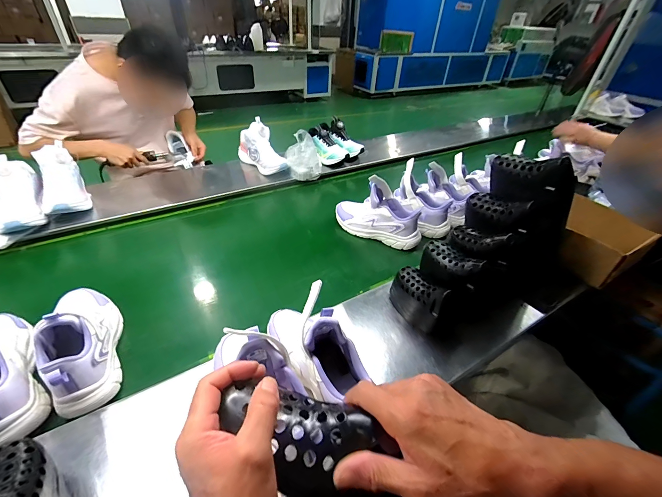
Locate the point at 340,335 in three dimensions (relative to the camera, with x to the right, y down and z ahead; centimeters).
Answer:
(1.3, 12.1, 41.9)

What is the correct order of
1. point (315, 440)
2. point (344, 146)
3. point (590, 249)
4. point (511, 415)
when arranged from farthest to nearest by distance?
point (344, 146) → point (511, 415) → point (590, 249) → point (315, 440)

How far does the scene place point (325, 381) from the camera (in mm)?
398

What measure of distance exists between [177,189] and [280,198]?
609 mm

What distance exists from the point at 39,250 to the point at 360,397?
931 millimetres

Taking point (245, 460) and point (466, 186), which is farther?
point (466, 186)

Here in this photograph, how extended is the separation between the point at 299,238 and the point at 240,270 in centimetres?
18.7

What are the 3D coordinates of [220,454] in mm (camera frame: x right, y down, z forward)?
(-78, 146, 214)

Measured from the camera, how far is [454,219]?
34.47 inches

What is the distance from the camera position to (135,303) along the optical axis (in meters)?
0.62

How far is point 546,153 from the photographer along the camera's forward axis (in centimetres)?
124.4

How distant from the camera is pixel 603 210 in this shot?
76.5 centimetres

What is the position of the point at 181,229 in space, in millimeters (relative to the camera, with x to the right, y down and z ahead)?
(-408, -53, 823)

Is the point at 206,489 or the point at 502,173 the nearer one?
the point at 206,489

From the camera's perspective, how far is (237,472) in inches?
8.15

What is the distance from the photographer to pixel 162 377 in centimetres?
50.5

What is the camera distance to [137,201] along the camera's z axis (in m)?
1.18

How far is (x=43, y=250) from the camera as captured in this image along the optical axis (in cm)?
77.3

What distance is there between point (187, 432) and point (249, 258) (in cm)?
56.3

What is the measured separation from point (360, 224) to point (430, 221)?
192 millimetres

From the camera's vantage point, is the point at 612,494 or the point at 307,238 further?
the point at 307,238

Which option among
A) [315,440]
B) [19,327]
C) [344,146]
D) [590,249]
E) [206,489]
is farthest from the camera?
[344,146]

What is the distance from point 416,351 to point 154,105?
46.74 inches
